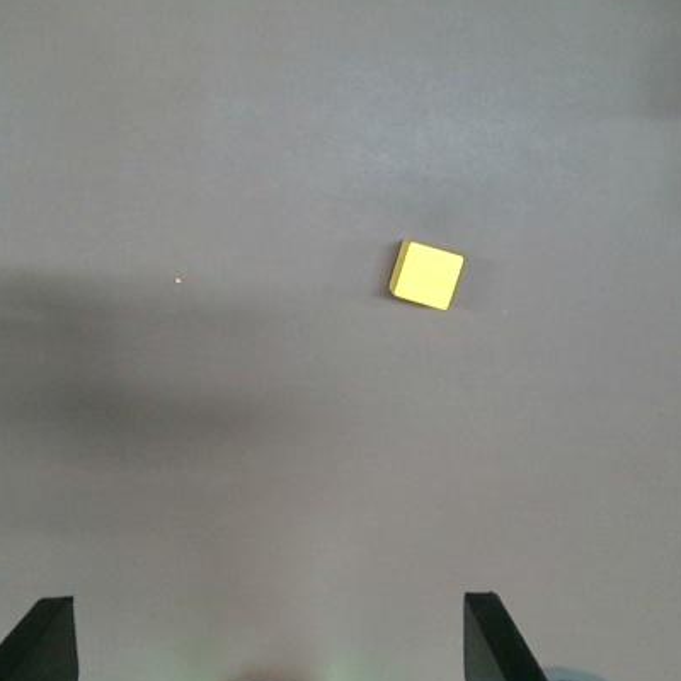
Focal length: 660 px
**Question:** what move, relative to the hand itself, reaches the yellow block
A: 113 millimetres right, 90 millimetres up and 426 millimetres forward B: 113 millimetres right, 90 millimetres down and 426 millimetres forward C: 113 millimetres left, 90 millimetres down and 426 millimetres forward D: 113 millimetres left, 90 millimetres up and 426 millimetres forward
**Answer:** A: 113 millimetres right, 90 millimetres up and 426 millimetres forward

